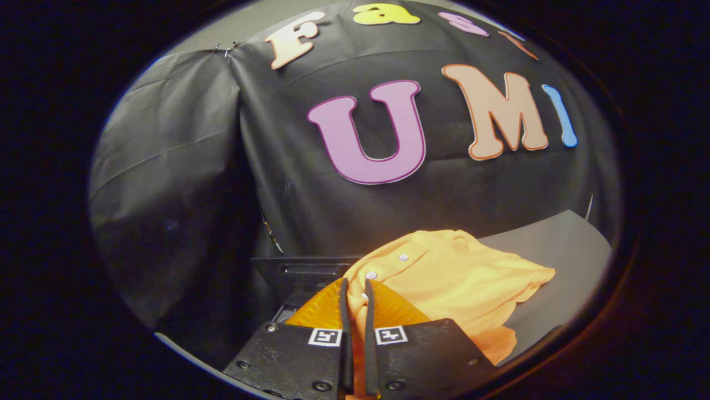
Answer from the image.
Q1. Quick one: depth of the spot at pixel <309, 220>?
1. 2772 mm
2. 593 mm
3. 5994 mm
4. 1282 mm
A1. 2

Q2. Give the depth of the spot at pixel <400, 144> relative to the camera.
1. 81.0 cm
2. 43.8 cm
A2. 2

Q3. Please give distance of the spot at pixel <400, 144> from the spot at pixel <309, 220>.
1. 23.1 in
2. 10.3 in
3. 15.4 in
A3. 3

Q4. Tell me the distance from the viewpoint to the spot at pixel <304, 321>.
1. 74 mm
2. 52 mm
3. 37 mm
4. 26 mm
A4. 1

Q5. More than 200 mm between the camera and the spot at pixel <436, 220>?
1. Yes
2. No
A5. 1

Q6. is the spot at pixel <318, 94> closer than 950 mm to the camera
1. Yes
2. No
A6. 1

